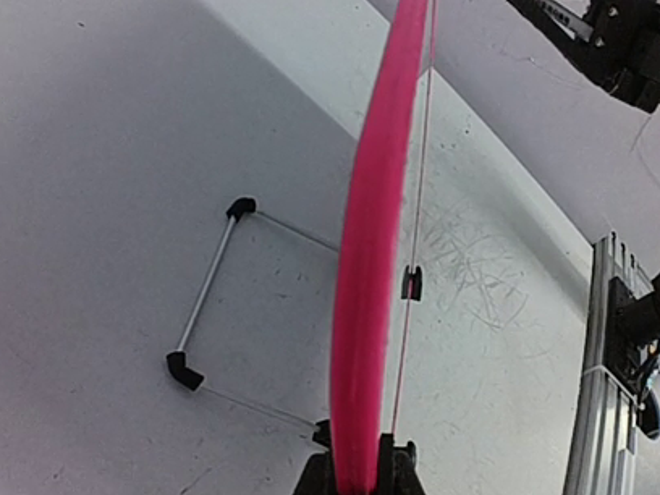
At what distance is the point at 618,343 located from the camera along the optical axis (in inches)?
25.27

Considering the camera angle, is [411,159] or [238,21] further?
[411,159]

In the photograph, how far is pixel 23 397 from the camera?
25.4 cm

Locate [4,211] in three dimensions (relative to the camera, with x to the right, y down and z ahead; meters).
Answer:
(-0.198, -0.018, 0.294)

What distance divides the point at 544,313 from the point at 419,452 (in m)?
0.285

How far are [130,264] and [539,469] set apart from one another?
1.299 feet

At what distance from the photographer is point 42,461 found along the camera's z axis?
0.802 feet

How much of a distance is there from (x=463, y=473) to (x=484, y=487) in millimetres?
27

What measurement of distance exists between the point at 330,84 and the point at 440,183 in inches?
6.52

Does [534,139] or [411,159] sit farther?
[534,139]

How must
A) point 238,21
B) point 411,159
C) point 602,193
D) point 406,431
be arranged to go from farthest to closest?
1. point 602,193
2. point 411,159
3. point 238,21
4. point 406,431

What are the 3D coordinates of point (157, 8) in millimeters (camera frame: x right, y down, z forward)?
(-165, -220, 467)

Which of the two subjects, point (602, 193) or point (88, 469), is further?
point (602, 193)

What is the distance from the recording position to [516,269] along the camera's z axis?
615 mm

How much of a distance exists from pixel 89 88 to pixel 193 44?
0.422 feet

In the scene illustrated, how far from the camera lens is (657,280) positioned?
619 mm

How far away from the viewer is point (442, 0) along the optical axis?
28.95 inches

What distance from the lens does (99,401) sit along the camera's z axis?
0.919ft

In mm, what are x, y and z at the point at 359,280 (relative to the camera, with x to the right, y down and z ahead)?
(4, 4, 69)

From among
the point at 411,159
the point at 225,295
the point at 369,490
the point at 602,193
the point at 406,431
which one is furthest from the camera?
the point at 602,193

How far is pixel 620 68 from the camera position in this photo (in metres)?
0.286

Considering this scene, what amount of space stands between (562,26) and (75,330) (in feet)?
1.123

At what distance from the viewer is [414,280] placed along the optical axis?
47.4 cm
